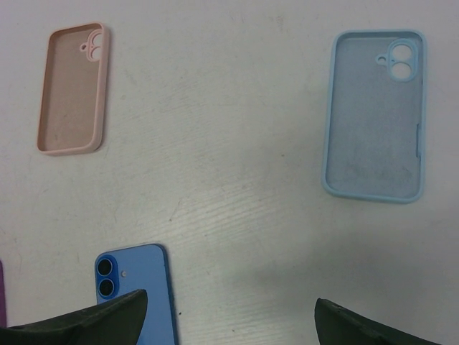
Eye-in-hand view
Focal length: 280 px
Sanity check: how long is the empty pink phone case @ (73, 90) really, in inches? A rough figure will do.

5 in

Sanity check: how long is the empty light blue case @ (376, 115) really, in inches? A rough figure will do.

5 in

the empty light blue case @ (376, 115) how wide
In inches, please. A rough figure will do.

3 in

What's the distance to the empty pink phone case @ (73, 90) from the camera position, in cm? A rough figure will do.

27 cm

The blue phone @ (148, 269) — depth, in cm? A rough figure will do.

25 cm

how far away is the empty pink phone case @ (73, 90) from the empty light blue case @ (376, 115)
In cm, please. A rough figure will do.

27 cm

